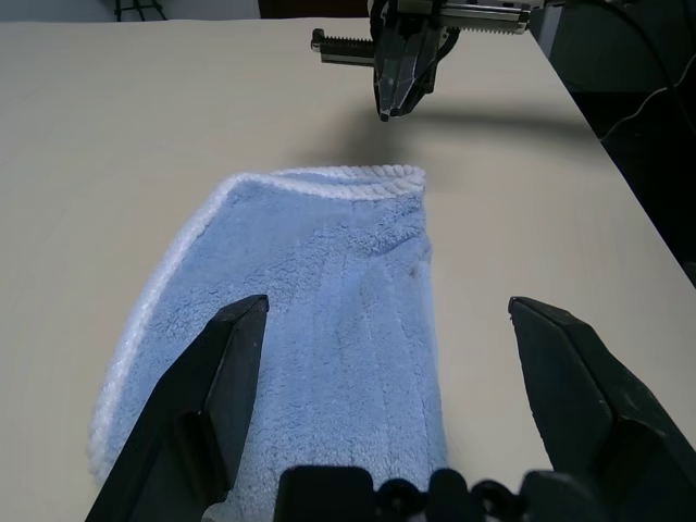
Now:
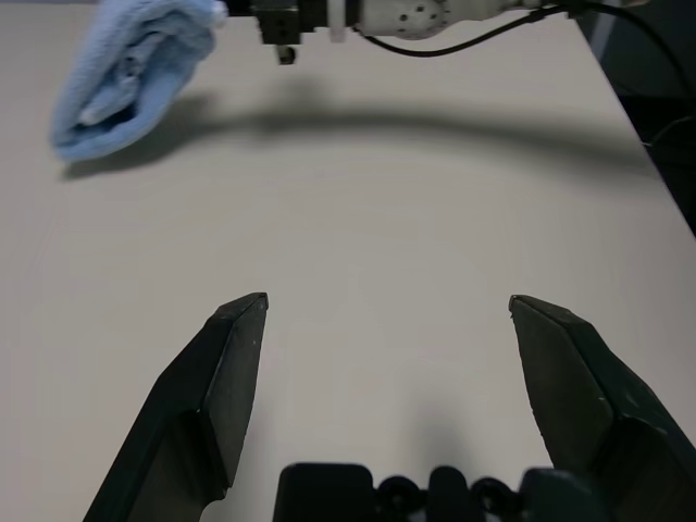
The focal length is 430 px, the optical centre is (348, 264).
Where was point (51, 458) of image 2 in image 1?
out of view
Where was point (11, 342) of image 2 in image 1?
out of view
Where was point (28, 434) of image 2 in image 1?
out of view
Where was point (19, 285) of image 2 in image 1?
out of view
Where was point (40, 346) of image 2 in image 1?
out of view
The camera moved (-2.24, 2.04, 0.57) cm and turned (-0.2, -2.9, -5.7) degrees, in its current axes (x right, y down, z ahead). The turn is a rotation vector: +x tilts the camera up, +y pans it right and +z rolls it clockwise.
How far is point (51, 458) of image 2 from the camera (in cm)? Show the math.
Match in image 1: out of view, so can't triangulate
Depth by eye ≈ 17.5 cm
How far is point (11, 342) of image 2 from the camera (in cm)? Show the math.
Match in image 1: out of view, so can't triangulate
Depth by eye ≈ 21.4 cm
